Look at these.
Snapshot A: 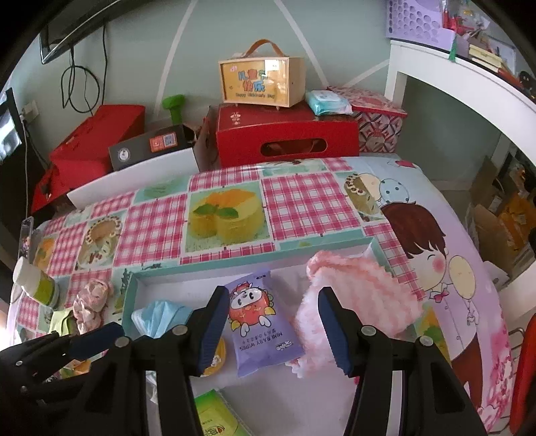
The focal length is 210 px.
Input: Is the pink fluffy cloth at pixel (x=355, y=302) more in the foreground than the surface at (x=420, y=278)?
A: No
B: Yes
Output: B
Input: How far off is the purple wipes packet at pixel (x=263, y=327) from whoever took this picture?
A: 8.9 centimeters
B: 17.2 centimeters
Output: B
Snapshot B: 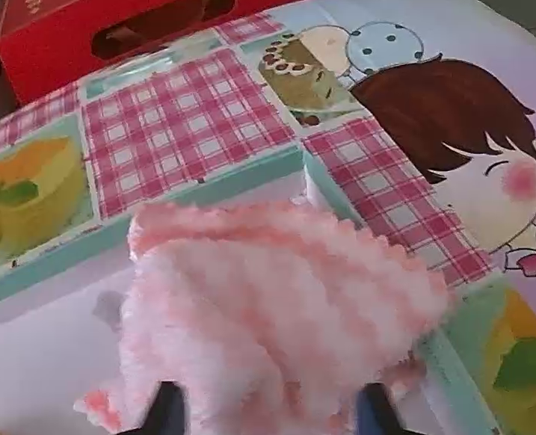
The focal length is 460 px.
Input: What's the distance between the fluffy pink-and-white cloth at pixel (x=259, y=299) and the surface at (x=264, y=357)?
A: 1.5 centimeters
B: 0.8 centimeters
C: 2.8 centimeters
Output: C
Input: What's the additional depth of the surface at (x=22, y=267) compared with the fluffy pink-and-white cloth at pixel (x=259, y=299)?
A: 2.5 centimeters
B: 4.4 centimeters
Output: B
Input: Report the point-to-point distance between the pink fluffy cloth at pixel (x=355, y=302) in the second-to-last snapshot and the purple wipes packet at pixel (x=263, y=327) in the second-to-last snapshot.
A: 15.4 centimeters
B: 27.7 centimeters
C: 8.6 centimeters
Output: C
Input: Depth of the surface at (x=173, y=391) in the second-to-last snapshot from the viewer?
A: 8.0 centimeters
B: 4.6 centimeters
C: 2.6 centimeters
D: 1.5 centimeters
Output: B
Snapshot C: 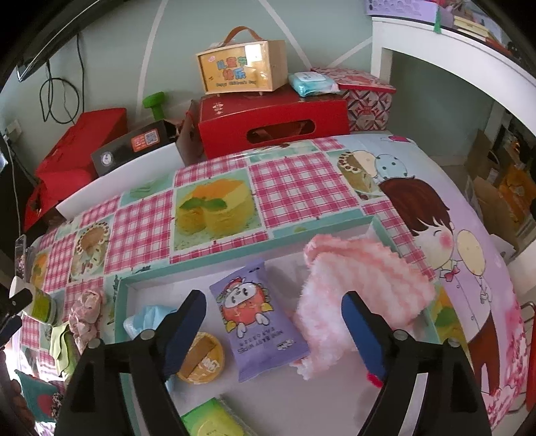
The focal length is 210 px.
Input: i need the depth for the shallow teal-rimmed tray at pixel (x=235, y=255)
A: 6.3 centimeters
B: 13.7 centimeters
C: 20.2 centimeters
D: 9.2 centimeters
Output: C
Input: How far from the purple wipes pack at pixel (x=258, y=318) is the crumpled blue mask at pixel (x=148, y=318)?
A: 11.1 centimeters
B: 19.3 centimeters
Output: A
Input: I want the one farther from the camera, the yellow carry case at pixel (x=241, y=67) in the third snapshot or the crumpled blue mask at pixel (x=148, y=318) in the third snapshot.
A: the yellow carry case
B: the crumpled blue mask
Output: A
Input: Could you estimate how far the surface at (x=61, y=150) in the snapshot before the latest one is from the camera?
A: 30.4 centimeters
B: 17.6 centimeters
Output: A
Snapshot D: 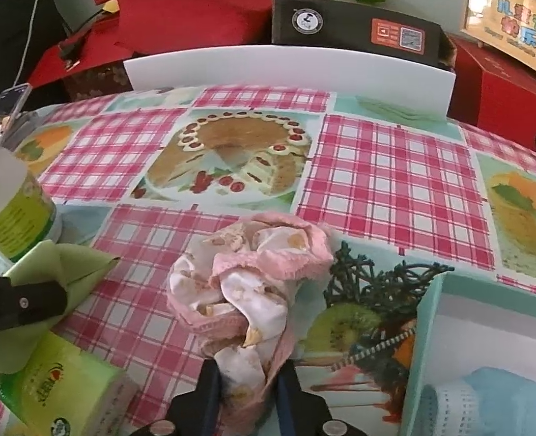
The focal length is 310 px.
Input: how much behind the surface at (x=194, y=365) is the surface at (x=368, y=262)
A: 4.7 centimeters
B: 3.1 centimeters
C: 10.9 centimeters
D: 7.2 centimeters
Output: B
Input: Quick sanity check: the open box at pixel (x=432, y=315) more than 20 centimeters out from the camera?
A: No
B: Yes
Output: A
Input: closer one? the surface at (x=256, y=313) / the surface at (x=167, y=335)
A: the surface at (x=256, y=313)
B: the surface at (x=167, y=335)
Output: A
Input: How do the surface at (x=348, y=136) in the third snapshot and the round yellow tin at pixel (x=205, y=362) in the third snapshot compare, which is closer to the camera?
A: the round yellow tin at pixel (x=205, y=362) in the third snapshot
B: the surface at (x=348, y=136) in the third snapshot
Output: A
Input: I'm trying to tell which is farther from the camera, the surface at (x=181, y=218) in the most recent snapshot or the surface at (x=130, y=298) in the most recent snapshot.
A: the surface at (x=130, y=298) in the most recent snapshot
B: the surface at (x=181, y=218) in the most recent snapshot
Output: B
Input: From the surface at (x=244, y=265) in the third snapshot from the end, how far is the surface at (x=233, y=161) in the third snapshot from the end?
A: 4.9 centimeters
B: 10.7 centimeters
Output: B
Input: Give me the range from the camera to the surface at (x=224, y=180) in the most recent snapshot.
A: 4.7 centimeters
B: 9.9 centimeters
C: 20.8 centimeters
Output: C
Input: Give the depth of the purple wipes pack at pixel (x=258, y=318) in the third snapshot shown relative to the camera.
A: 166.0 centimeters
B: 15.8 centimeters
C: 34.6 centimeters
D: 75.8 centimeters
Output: B
